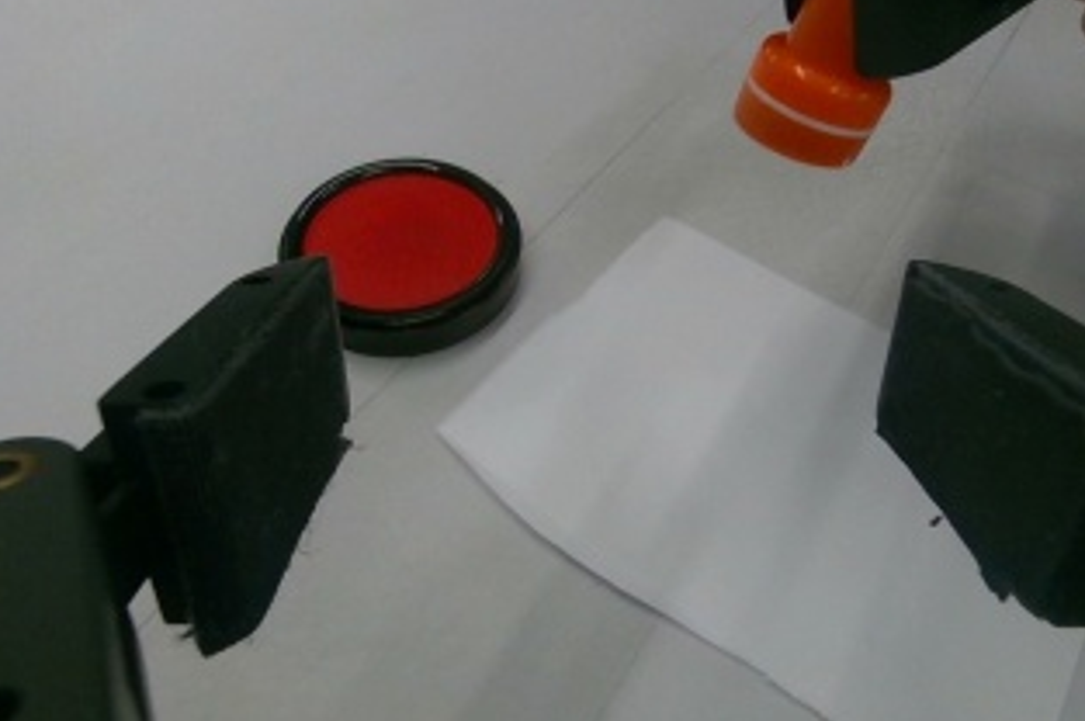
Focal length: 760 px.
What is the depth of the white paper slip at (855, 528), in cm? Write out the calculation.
Actual size ≈ 15.1 cm
Endpoints: (545, 325), (1073, 670)
Size in the image = √((1073 - 545)² + (670 - 325)²) = 631 px
Depth = focal length · actual size / size in the image = 760 · 15.1 / 631 = 18.2 cm
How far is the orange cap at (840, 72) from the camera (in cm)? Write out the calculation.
Actual size ≈ 2.3 cm
Endpoints: (780, 36), (890, 102)
Size in the image = √((890 - 780)² + (102 - 36)²) = 128 px
Depth = focal length · actual size / size in the image = 760 · 2.3 / 128 = 13.7 cm
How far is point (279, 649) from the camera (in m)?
0.161
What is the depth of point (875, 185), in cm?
25.8
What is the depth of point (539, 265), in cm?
22.9
